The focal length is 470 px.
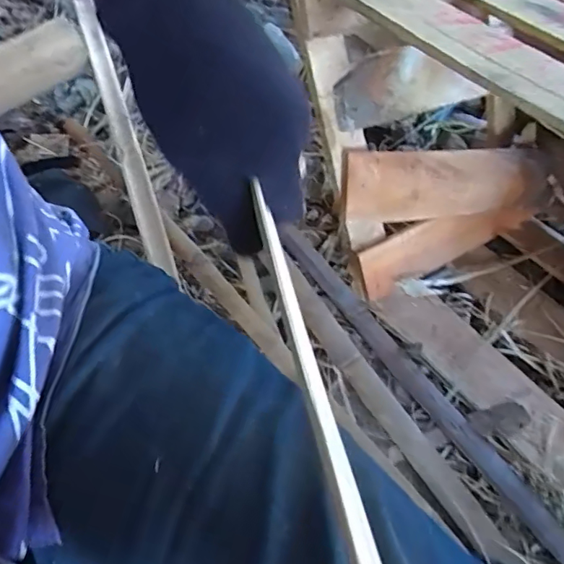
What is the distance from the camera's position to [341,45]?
49.3 centimetres

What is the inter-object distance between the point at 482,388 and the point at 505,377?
0.031 metres

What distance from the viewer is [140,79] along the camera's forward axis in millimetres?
216

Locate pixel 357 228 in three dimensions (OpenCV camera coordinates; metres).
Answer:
(0.087, -0.062, 0.549)

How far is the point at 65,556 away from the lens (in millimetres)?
252

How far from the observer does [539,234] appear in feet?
2.255

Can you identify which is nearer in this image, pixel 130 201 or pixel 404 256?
pixel 404 256

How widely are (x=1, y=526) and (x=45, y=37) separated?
29.19 inches

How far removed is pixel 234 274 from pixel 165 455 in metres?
0.423

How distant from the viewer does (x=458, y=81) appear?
1.899ft

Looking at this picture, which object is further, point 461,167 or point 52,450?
point 461,167

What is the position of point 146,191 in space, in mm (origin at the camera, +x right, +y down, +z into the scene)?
(-190, -128, 661)

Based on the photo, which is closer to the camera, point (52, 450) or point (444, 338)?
point (52, 450)

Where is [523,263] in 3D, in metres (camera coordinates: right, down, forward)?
(0.324, -0.025, 0.643)

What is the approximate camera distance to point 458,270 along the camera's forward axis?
0.622 m

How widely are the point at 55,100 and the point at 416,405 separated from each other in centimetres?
77.4

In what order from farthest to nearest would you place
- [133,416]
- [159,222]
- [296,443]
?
[159,222], [133,416], [296,443]

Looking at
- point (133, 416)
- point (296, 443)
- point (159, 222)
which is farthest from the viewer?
point (159, 222)

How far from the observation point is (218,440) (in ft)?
0.764

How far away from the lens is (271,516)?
0.203 metres

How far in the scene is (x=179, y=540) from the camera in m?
0.212

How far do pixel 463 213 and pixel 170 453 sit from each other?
19.63 inches

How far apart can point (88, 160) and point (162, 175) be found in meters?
0.109
